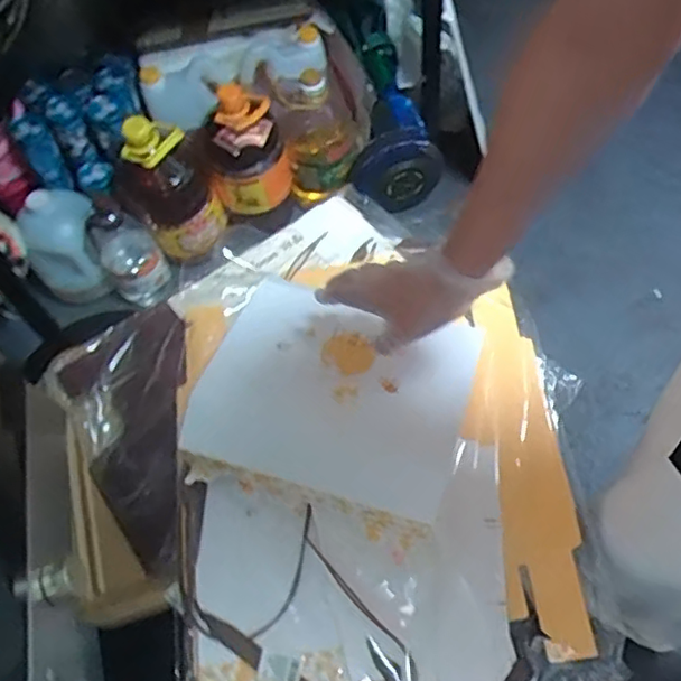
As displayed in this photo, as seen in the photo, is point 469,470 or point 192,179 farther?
point 192,179

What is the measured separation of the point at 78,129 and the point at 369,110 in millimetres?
739

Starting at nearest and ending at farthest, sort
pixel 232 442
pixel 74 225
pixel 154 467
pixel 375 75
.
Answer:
pixel 232 442 → pixel 154 467 → pixel 375 75 → pixel 74 225

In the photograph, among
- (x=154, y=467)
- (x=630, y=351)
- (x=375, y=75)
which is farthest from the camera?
(x=375, y=75)

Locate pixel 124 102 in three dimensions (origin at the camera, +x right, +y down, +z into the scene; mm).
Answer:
(-508, -560, 1621)

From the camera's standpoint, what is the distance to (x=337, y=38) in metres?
1.639

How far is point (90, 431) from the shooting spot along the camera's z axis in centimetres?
87.5

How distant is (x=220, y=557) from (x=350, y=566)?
13.9 centimetres

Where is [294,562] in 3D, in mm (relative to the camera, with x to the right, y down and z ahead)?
(-50, 241, 746)

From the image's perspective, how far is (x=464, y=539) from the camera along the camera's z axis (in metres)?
0.727

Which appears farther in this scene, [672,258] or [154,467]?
[672,258]

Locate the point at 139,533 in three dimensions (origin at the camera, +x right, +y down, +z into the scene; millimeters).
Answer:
(-234, 225, 802)

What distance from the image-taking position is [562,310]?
1.471 m

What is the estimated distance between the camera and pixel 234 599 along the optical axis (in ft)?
2.361

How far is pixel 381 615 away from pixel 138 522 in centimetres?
30.8

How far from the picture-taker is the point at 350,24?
5.438 ft

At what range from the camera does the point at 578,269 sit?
5.015 ft

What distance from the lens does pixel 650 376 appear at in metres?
1.469

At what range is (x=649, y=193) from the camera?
166.4 cm

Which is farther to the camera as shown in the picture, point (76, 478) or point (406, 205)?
point (406, 205)

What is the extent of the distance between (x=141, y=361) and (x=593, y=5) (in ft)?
2.344

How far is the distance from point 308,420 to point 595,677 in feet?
1.264

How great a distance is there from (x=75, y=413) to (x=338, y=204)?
45.6 cm
